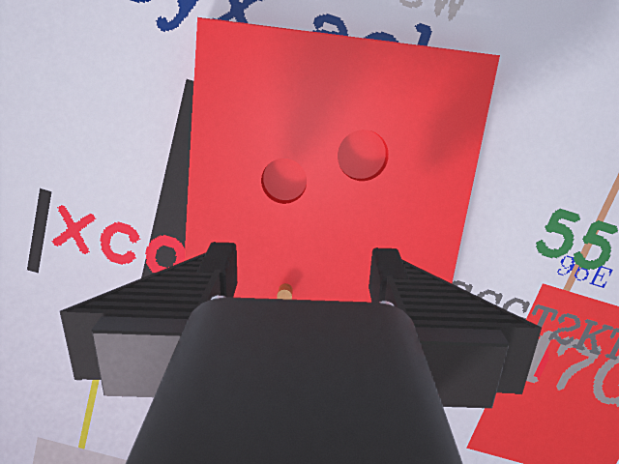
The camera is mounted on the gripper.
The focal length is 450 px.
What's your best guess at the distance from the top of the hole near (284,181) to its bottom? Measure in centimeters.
About 0.8 cm
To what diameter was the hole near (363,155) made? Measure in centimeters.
About 1.9 cm
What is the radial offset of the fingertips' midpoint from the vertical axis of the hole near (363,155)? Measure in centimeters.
About 3.9 cm
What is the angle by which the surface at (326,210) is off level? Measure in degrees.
About 0 degrees
